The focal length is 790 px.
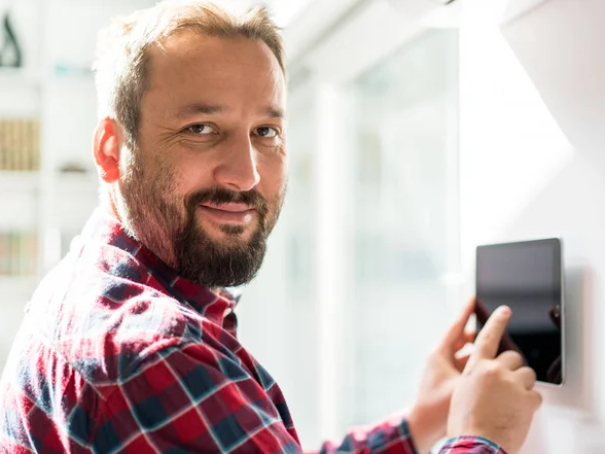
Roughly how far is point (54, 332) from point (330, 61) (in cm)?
191

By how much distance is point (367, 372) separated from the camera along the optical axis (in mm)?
2769

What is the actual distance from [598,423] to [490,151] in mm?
485

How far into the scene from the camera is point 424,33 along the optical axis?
2.27 metres

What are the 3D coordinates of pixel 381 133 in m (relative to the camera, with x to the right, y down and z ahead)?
(0.27, -0.32, 2.69)

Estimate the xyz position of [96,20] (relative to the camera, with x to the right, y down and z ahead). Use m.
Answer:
(-0.95, -0.95, 3.64)

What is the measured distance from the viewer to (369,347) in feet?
8.98

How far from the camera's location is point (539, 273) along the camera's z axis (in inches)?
44.9

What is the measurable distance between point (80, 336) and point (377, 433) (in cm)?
62

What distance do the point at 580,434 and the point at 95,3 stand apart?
3.14m

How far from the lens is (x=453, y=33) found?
2.24 meters

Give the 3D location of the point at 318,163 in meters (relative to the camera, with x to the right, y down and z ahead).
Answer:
(0.06, -0.24, 2.94)

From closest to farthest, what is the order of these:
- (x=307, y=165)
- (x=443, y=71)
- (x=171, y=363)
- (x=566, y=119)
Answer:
(x=171, y=363) < (x=566, y=119) < (x=443, y=71) < (x=307, y=165)

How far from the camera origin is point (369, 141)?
2771mm

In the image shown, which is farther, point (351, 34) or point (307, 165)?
point (307, 165)

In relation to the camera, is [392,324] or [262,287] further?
[262,287]

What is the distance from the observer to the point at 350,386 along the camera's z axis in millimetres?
2849

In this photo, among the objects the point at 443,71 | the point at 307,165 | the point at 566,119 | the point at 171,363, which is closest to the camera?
the point at 171,363

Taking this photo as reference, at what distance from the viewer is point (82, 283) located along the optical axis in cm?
103

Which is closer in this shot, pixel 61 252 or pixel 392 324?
pixel 392 324

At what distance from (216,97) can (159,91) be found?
0.09 meters

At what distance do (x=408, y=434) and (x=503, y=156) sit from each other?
0.49 m

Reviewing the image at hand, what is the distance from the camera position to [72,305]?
1.00 meters
